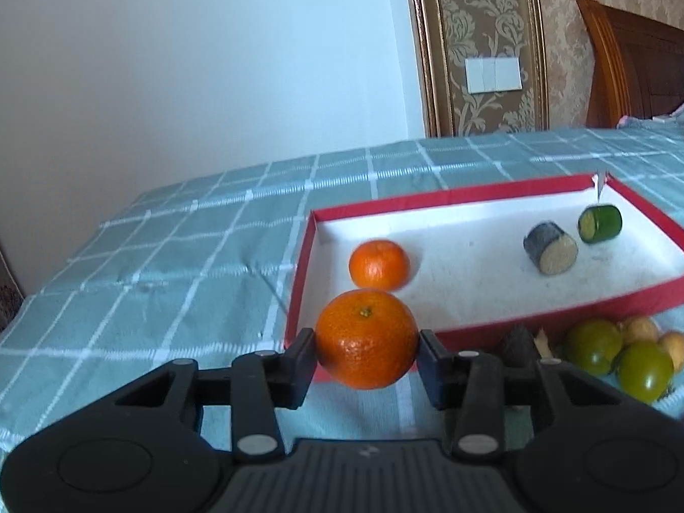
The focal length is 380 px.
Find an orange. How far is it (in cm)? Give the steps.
Pixel: (365, 330)
Endpoints: (315, 339), (417, 339)
Size in pixels = 417 − 315 = 102 px
True size ≈ 3.8 cm
Depth = focal length × true size / size in pixels = 380 × 3.8 / 102 = 14.2 cm
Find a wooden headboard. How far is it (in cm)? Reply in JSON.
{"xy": [651, 65], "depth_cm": 95.2}
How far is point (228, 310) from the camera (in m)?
0.289
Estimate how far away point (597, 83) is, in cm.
95.2
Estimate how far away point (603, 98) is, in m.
0.948
